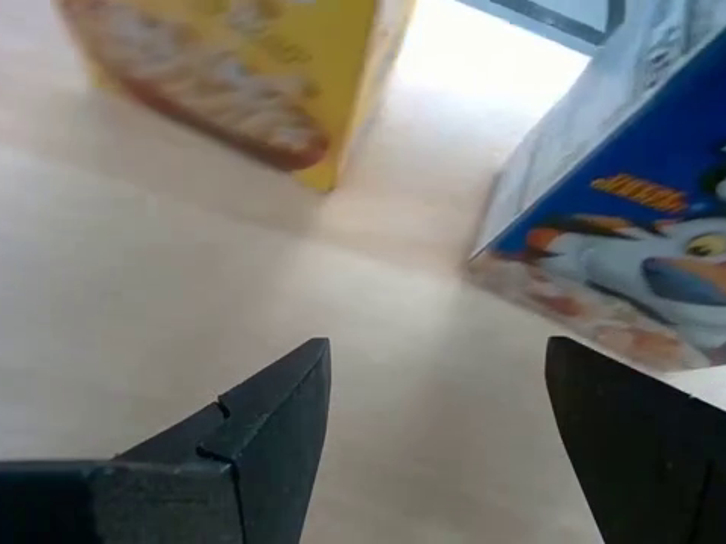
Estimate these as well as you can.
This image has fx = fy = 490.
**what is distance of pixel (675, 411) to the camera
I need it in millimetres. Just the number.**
66

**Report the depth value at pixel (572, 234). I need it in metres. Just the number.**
0.103

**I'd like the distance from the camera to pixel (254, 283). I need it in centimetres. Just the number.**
13.1

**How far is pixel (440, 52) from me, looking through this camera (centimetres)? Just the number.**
16.7

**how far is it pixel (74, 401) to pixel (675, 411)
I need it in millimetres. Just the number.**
120

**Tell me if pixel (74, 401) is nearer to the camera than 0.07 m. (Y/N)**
N

